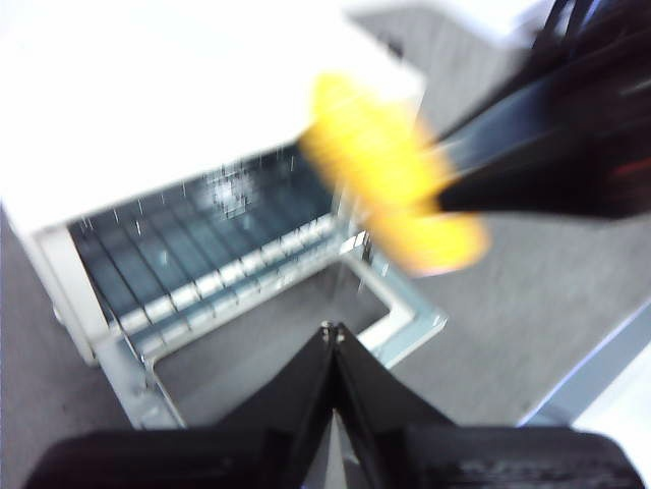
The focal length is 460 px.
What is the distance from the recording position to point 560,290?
58.1cm

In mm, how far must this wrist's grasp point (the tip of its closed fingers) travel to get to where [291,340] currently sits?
369

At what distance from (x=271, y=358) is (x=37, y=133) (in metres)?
0.28

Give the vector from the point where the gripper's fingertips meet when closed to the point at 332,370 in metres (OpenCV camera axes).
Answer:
(-0.001, 0.000, -0.014)

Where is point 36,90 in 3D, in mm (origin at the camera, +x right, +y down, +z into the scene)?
(-232, -121, 362)

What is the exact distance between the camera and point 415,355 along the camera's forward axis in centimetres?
49.0

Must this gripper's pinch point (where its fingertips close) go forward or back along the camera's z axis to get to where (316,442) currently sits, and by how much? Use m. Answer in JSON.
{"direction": "back", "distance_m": 0.028}

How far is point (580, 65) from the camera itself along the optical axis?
0.16 metres

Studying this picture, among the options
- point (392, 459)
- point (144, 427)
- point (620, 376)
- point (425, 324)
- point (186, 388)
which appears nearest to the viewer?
point (392, 459)

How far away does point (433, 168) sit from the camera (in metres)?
0.18

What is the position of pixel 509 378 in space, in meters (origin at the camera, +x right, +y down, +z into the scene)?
(0.185, 0.140, 0.489)

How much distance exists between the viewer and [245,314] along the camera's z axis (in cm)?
49.6

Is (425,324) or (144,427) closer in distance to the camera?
(144,427)

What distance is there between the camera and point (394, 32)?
1001 millimetres

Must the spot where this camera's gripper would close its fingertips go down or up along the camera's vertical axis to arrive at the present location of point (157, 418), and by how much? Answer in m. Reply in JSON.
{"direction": "down", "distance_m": 0.123}

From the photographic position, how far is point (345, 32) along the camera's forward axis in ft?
1.65

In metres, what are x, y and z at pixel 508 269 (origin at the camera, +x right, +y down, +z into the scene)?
(0.224, 0.031, 0.593)

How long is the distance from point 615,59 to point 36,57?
430mm

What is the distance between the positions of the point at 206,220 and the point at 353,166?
13.60 inches

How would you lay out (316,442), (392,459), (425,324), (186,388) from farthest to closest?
1. (425,324)
2. (186,388)
3. (316,442)
4. (392,459)

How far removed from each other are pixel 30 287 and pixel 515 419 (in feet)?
1.67

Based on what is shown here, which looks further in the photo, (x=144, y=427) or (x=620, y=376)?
(x=620, y=376)

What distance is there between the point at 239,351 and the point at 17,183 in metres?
0.25

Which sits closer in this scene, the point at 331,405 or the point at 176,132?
the point at 331,405

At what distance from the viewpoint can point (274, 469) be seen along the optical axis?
61 mm

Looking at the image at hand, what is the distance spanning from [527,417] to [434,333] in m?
0.12

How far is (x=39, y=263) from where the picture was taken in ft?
1.00
